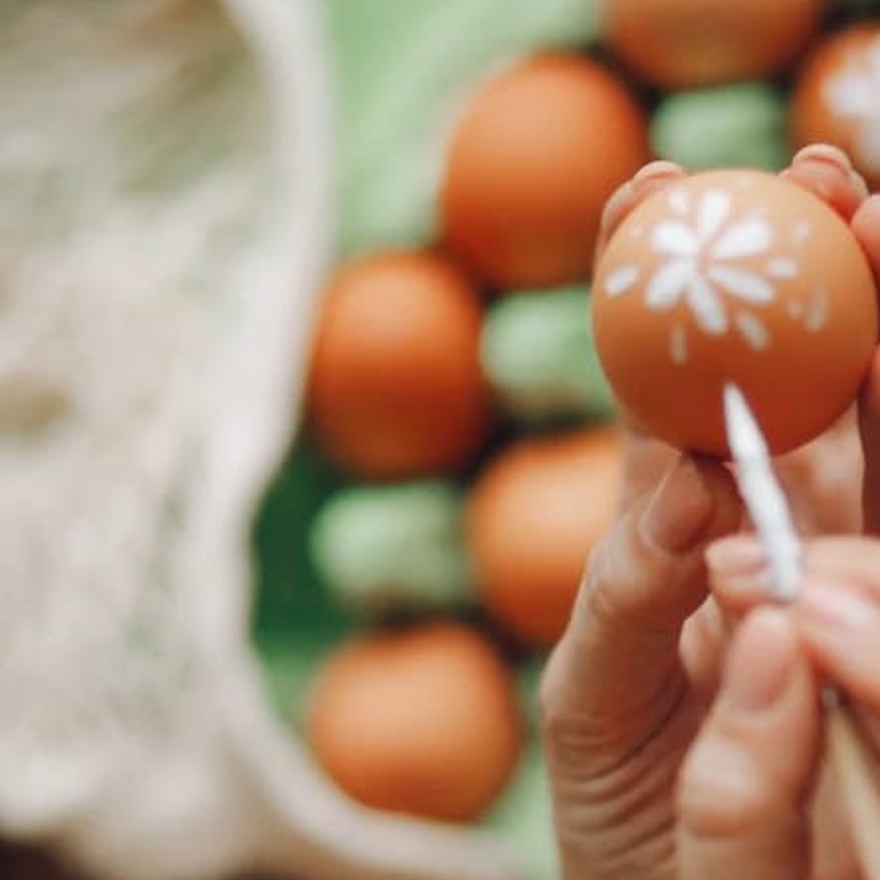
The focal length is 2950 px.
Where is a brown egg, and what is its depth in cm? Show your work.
Position in the image: (734, 310)
Edges: (593, 296), (877, 322)
Size in the image = √((877 − 593)² + (322 − 296)²) = 285 px
True size ≈ 4.5 cm
Depth = focal length × true size ÷ size in the image = 2950 × 4.5 ÷ 285 = 46.6 cm
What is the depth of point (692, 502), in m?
0.472
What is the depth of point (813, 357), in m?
0.465
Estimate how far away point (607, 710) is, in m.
0.509
